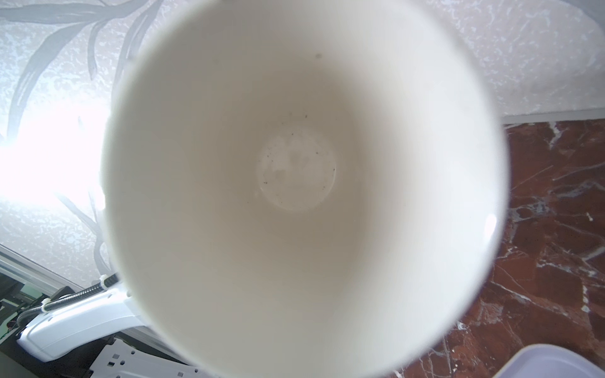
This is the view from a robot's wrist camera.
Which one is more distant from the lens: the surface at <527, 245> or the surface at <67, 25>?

the surface at <67, 25>

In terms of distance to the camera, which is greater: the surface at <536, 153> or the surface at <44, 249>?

the surface at <44, 249>

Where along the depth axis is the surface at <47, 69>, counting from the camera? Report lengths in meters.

0.489 metres

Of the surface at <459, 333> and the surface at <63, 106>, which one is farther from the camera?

the surface at <63, 106>

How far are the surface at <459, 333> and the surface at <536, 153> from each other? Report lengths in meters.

0.312 metres

